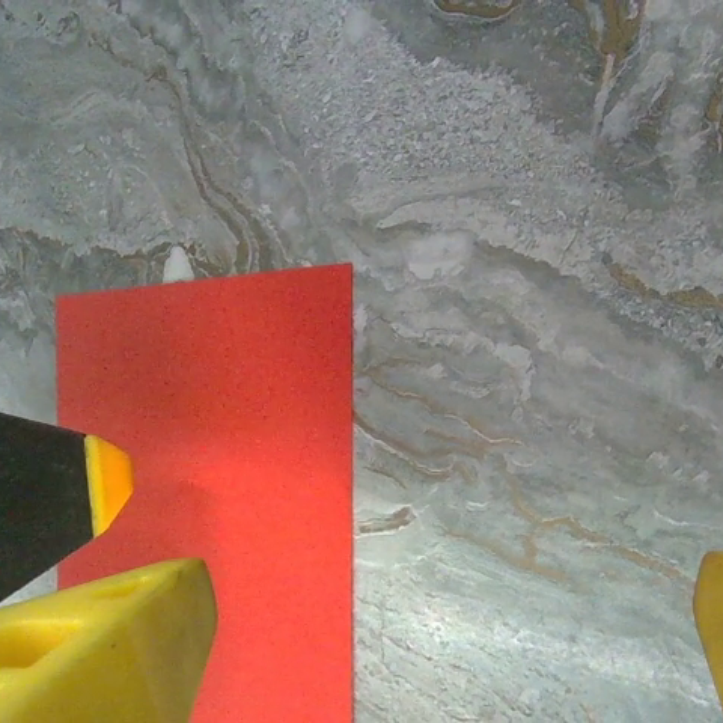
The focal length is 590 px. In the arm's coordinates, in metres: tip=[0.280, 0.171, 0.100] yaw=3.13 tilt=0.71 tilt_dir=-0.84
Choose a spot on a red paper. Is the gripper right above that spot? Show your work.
Red paper: at (217, 380)
Going straight down, the gripper lands at: (606, 500)
Offset right in the image ≈ -0.161 m
Offset up in the image ≈ 0.039 m
Image right, in the arm's axes = (cos(yaw), sin(yaw)) = (cos(3.13), sin(3.13)) = (-1.000, 0.012)
Image up, in the arm's axes = (-sin(yaw), cos(yaw)) = (-0.012, -1.000)
Move = offset right · image right + offset up · image up = -0.161 · (-1.000, 0.012) + 0.039 · (-0.012, -1.000) = (0.161, -0.041) m
Goal = tip + move = (0.280, 0.171) + (0.161, -0.041) = (0.441, 0.130) m
Distance to move = √(0.161² + (-0.041)²) = 0.166 m
Lined up (within 0.02 m)? 0.166 ≥ 0.02, so no
